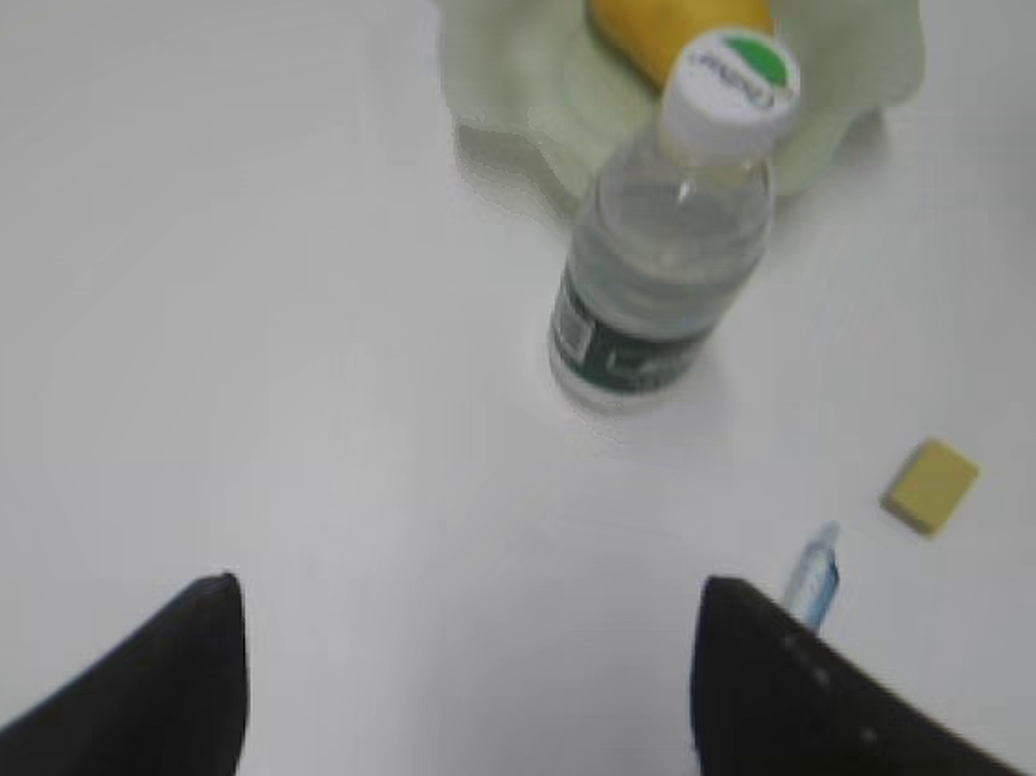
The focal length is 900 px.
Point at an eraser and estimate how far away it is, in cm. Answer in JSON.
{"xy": [931, 487], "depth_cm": 34.7}
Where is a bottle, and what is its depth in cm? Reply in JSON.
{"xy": [659, 266], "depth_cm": 26.9}
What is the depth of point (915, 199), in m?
0.41
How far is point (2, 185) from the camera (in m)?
0.42
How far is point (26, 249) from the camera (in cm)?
40.5
